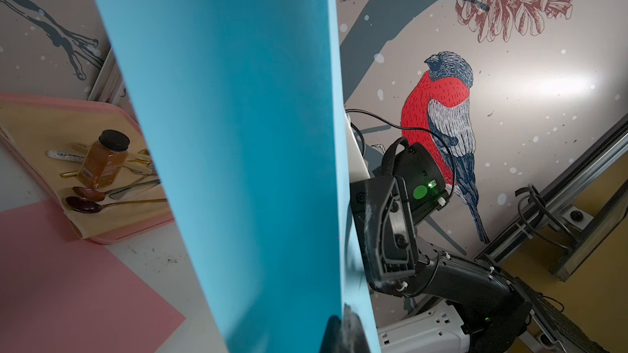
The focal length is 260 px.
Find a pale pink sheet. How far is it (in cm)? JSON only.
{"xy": [69, 321], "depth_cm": 34.8}
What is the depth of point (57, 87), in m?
0.608
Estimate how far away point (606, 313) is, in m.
0.707
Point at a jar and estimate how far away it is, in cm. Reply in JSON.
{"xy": [108, 151], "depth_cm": 47.3}
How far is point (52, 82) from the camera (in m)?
0.594
